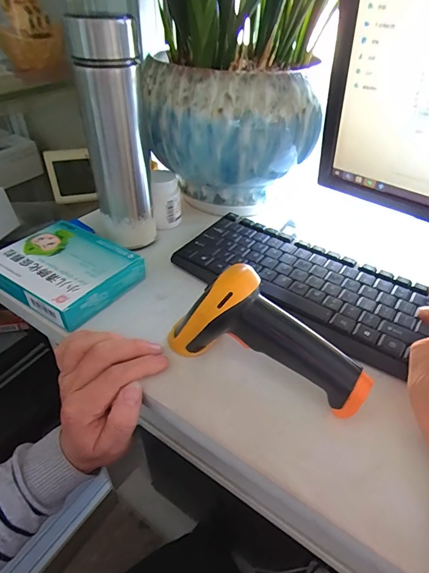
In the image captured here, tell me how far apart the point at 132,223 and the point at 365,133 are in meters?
0.28

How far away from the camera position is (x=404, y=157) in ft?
1.30

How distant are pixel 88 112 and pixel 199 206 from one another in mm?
185

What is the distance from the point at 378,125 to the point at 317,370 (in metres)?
0.28

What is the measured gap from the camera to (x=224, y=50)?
40.6cm

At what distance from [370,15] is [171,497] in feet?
3.02

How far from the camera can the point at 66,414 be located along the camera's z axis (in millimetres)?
296

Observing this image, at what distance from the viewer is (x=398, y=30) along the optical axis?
0.34m

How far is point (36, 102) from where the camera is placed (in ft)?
1.74

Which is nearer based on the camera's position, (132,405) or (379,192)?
(132,405)

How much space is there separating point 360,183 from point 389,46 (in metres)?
0.14

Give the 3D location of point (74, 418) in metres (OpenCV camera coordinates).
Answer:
(-0.114, 0.107, 0.294)

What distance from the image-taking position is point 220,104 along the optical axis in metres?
0.39

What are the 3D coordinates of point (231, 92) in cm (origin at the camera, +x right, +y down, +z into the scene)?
(1.8, -20.1, 38.7)

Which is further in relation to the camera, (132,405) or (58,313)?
(58,313)

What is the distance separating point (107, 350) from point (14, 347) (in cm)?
43.9

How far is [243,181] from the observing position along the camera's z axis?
1.501 feet

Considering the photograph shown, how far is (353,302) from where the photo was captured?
1.203 ft

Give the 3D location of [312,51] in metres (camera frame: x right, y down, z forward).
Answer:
(0.121, -0.288, 0.455)

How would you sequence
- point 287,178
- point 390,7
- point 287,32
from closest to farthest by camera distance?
point 390,7
point 287,32
point 287,178

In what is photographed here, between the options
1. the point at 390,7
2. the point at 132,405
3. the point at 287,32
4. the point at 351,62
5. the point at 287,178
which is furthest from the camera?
the point at 287,178

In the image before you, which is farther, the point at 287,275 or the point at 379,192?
the point at 379,192

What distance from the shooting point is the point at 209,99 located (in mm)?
393
